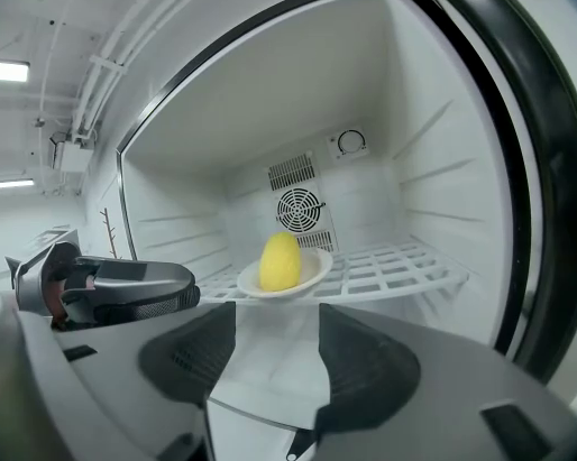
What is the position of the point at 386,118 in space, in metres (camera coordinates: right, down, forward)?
(0.134, -0.147, 0.183)

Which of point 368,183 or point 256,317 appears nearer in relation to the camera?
point 368,183

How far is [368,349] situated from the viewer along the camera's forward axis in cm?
6.7

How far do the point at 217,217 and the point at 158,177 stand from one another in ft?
0.465

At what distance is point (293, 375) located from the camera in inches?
8.78

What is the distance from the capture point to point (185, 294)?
12.4cm

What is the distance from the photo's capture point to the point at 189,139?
0.659 ft

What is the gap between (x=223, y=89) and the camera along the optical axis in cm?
13.4

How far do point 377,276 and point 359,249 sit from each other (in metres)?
0.113

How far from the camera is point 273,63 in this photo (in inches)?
4.59

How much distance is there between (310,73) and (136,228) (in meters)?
0.295

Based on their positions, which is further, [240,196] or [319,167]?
[240,196]

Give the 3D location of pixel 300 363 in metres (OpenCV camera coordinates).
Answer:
(0.022, 0.221, 0.243)

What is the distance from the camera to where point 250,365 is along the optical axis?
0.256 meters

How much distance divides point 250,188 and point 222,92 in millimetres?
205

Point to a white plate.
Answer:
(319, 265)

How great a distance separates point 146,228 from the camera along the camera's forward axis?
7.93 inches

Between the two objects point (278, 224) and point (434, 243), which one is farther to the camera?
point (278, 224)
